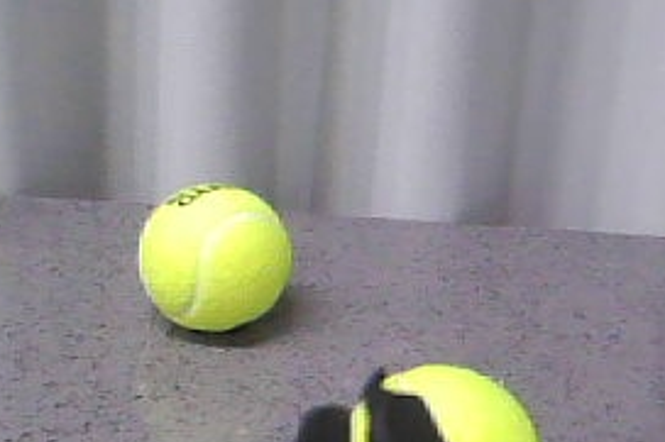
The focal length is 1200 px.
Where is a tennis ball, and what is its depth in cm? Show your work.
Position in the image: (213, 242)
Edges: (140, 257), (292, 257)
Size in the image = 292 - 140 = 152 px
Actual size ≈ 6.7 cm
Distance from the camera = focal length × actual size / size in the image = 1200 × 6.7 / 152 = 52.9 cm
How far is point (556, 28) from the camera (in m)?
0.687
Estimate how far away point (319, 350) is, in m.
0.538
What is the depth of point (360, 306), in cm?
58.4
